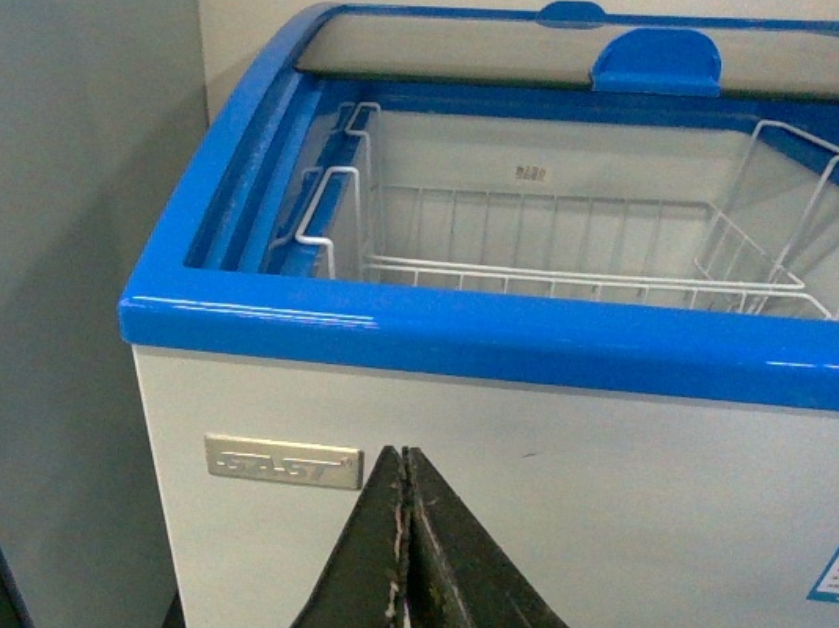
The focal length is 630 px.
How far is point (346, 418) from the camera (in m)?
0.271
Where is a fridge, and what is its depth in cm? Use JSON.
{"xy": [522, 245], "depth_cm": 77.4}
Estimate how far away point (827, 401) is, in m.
0.234
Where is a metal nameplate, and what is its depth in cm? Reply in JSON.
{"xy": [316, 465], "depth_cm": 28.8}
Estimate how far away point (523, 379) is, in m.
0.245
